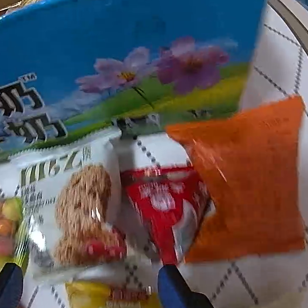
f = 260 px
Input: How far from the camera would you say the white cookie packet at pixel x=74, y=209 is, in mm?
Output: ~140 mm.
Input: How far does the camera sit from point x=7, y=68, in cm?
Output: ~9.4 cm.
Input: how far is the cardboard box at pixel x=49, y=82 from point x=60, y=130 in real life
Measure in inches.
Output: ~1.8 in.
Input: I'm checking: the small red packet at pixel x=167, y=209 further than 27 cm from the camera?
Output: No.
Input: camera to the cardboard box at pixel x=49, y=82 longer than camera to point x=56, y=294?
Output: No.
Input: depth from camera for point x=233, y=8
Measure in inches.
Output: ~3.4 in.
